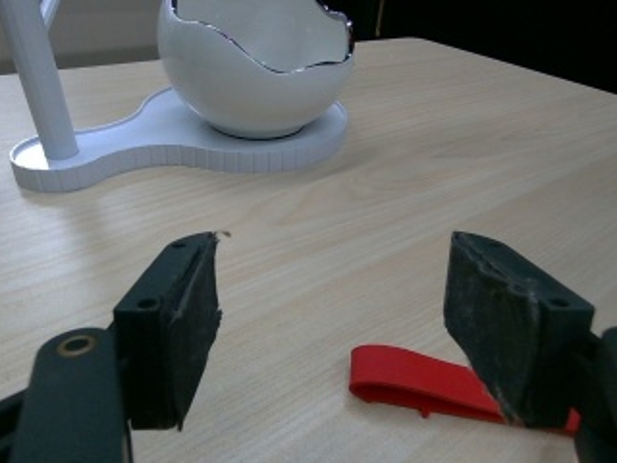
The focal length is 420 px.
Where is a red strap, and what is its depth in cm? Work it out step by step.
Pixel: (402, 379)
Edges: (420, 414), (435, 360)
Span in pixels = √((435 − 420)² + (414 − 360)²) = 56 px
True span ≈ 2.0 cm
Distance = focal length × true span / span in pixels = 420 × 2.0 / 56 = 15.0 cm
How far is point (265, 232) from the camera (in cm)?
23.3
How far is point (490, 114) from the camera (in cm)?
42.7
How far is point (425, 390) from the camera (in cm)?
14.6
